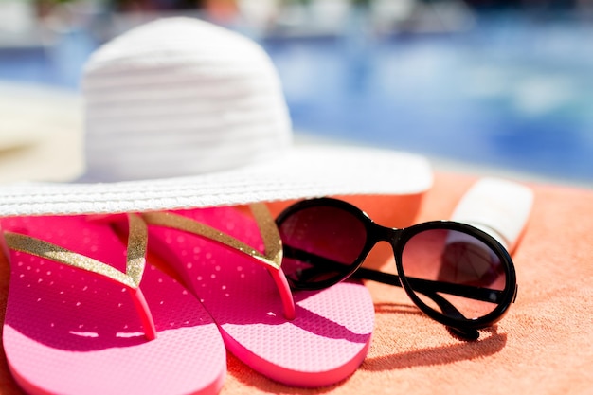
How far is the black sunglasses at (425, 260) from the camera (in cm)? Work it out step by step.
Endpoints: (276, 225), (516, 292)
Actual size ≈ 13.8 cm
Apparent size = sqrt((516 - 276)^2 + (292 - 225)^2) = 249 px
Focal length ≈ 1170 px
Depth = focal length * actual size / apparent size = 1170 * 13.8 / 249 = 64.8 cm
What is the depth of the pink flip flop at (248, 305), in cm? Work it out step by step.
Endpoints: (160, 215), (356, 369)
Actual size ≈ 13.5 cm
Apparent size = sqrt((356 - 160)^2 + (369 - 215)^2) = 249 px
Depth = focal length * actual size / apparent size = 1170 * 13.5 / 249 = 63.4 cm
